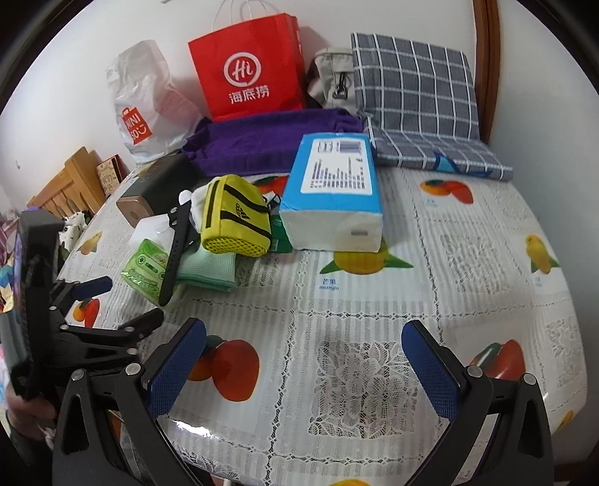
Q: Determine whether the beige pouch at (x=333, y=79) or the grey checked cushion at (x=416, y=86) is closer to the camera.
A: The grey checked cushion
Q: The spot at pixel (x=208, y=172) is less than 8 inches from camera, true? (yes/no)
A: No
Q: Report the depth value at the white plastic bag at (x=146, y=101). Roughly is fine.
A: Approximately 13 inches
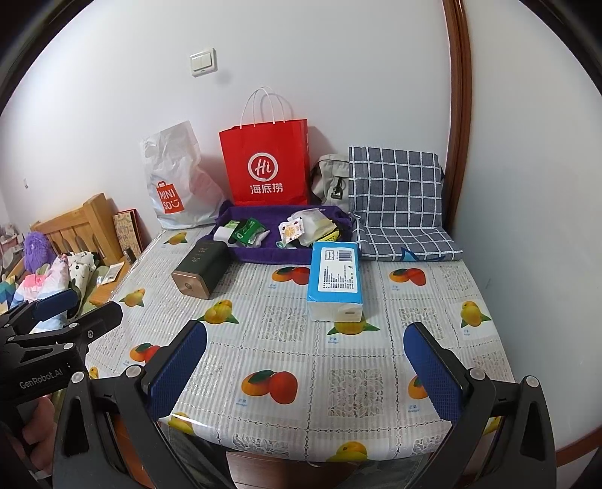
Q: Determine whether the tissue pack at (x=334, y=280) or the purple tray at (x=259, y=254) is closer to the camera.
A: The tissue pack
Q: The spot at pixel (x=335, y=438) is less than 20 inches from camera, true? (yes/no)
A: Yes
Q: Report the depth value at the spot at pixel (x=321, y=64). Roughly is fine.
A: Approximately 20 inches
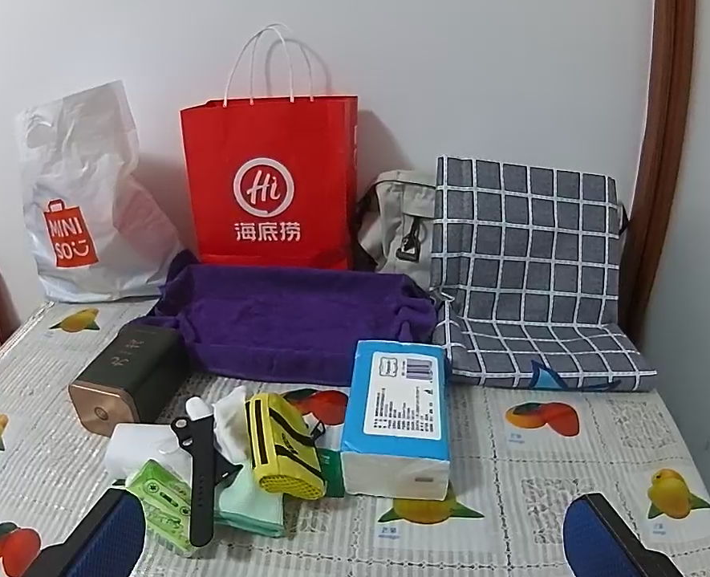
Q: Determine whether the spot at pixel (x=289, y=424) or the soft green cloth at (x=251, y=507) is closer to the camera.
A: The soft green cloth at (x=251, y=507)
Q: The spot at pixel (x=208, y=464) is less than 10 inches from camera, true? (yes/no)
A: No
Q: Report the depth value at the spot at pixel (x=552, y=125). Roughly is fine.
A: Approximately 28 inches
